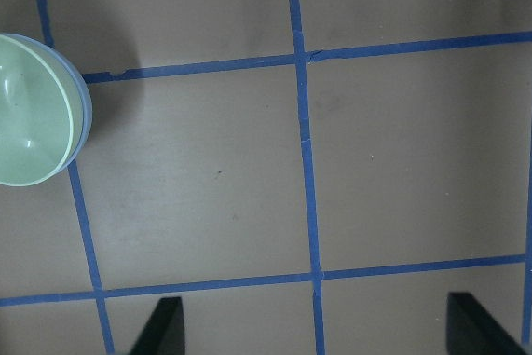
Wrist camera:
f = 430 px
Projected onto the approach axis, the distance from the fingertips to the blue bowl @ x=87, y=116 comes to 24.4 centimeters.
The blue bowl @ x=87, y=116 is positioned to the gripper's left.
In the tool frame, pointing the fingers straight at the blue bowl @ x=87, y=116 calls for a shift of 19.0 centimeters left and 6.1 centimeters up.
